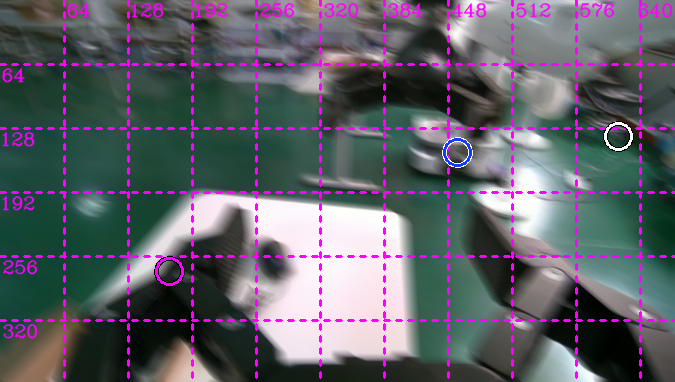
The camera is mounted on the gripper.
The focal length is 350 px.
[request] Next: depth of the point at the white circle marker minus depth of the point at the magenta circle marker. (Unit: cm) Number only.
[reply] 305.1
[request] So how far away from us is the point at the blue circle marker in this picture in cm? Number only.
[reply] 263.3
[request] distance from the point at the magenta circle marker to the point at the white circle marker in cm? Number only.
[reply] 406.7
